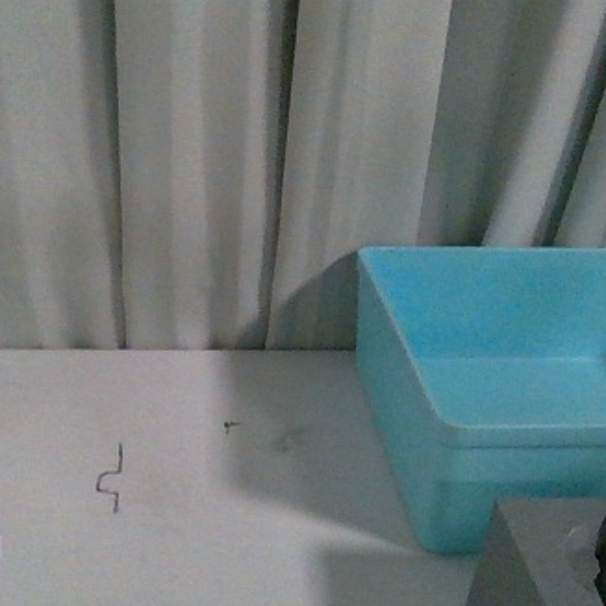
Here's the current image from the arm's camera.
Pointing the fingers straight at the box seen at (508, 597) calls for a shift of 131 mm to the right and 203 mm down.
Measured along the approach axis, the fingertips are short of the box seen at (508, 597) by 167 mm.
